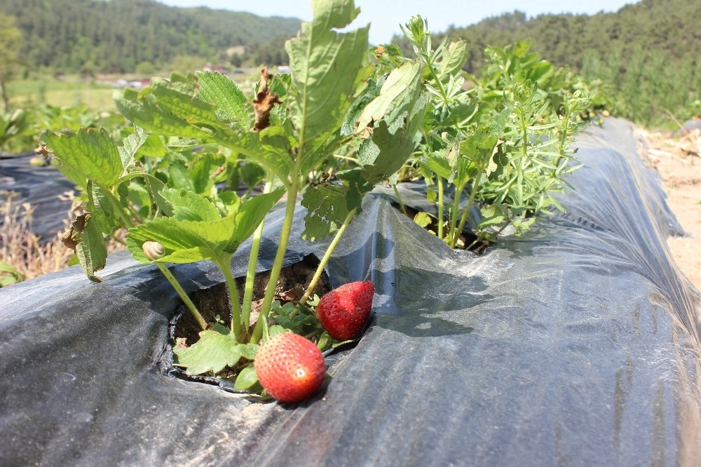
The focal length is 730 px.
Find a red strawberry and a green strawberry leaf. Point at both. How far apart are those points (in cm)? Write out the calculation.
Red strawberry: pixel (289, 367), depth ≈ 33.2 cm
Green strawberry leaf: pixel (202, 231), depth ≈ 33.8 cm
Difference in the image plane ≈ 7.4 cm
Depth difference = 33.8 − 33.2 = 0.6 cm
Straight-line distance = √(difference in the image plane² + depth difference²) = √(7.4² + 0.6²) = 7.4 cm
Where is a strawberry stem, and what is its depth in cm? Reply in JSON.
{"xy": [252, 267], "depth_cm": 38.6}
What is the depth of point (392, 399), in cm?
33.0
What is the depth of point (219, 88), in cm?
35.7
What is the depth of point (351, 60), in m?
0.324
